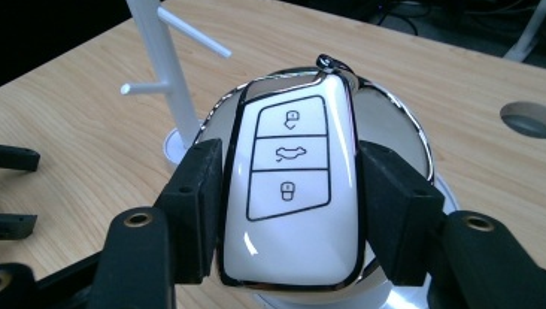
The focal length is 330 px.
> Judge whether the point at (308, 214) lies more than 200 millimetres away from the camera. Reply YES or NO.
NO
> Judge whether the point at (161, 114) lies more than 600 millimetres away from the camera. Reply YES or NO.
NO
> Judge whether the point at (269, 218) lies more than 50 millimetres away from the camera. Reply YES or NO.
YES
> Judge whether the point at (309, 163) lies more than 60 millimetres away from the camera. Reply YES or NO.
YES
